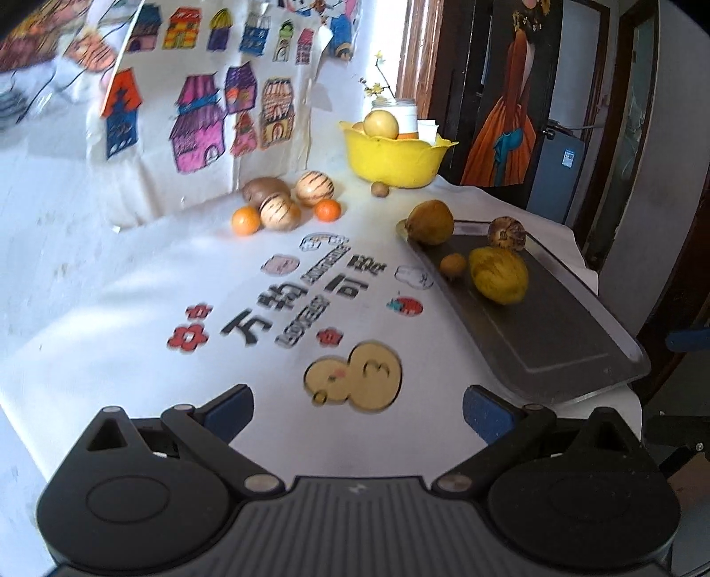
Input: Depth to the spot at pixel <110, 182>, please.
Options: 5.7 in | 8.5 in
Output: 8.5 in
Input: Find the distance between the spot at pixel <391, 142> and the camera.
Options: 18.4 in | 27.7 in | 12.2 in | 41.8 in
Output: 18.4 in
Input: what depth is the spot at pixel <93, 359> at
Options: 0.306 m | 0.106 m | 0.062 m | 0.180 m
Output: 0.180 m
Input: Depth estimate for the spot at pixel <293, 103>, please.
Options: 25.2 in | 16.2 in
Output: 16.2 in
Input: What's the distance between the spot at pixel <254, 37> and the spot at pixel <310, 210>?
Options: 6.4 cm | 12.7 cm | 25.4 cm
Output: 25.4 cm
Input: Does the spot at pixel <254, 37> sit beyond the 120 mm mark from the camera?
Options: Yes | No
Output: Yes
